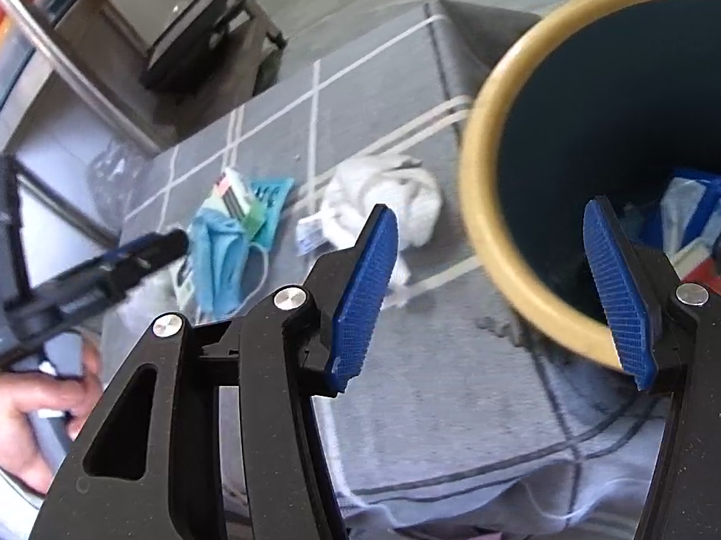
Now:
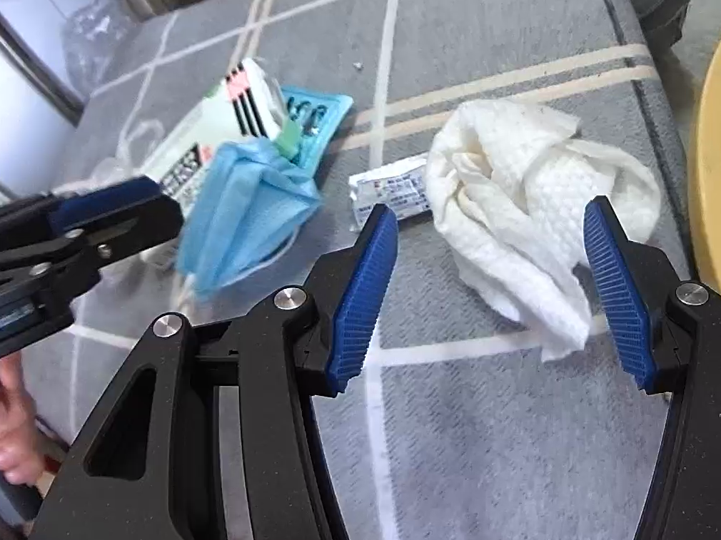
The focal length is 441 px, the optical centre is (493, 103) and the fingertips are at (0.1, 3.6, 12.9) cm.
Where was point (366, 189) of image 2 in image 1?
[309, 229]
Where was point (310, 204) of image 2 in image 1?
[272, 256]
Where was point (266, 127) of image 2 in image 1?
[243, 208]
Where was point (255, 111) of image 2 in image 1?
[236, 200]
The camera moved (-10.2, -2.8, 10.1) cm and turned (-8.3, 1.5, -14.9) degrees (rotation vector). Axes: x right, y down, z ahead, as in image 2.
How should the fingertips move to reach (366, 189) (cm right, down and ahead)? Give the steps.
In image 1: (309, 229)
Lens distortion: too large to triangulate
Estimated depth: about 19.0 cm
Right of the camera: about -5.7 cm
Down from the camera: about 3.9 cm
From the fingertips = (right, down, depth) - fingertips = (-5.7, 3.9, 19.0) - (0.1, 3.6, 12.9) = (-5.8, 0.3, 6.1) cm
If I closed now, would that point be between the fingertips? no
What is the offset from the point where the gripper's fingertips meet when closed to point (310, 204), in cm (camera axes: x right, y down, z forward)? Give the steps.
In image 1: (272, 256)
Lens distortion: too large to triangulate
Estimated depth: about 18.2 cm
Right of the camera: about -8.2 cm
Down from the camera: about 4.5 cm
From the fingertips = (right, down, depth) - fingertips = (-8.2, 4.5, 18.2) - (0.1, 3.6, 12.9) = (-8.3, 0.9, 5.3) cm
If I closed now, would that point be between the fingertips? no
